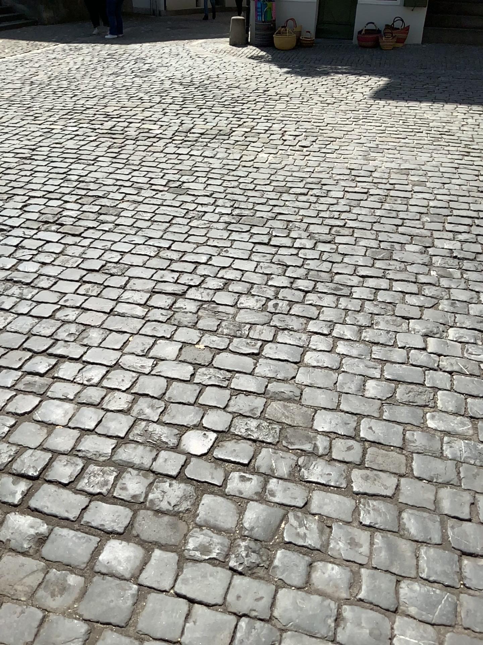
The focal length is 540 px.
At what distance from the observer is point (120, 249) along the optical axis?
3324 mm

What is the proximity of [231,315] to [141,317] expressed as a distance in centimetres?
46

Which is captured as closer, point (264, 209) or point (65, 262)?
point (65, 262)

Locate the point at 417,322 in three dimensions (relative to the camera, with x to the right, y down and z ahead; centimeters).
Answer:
(88, 1, 268)

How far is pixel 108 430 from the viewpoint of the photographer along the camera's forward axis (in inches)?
81.8

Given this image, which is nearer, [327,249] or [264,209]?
[327,249]

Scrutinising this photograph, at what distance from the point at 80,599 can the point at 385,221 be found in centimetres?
297

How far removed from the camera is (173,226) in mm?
3586

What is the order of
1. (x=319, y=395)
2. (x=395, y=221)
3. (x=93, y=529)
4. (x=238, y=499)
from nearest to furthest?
(x=93, y=529), (x=238, y=499), (x=319, y=395), (x=395, y=221)

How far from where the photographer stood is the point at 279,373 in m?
2.38

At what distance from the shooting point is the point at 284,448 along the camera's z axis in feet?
6.63

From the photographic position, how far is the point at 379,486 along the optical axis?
187 centimetres

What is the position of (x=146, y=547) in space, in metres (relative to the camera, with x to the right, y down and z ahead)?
(-0.30, 0.71, 1.68)

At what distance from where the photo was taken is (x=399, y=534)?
67.8 inches

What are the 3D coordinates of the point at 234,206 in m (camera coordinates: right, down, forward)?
(-0.06, -0.81, 3.82)

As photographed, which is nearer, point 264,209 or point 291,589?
point 291,589

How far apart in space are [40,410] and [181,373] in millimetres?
597

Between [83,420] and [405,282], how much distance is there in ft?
6.18

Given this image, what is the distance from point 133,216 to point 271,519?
100 inches

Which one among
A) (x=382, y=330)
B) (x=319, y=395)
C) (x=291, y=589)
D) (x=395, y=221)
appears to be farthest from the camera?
(x=395, y=221)

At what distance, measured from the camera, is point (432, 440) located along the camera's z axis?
2.05 meters

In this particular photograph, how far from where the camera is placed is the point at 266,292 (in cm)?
292

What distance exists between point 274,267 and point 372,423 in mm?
1294
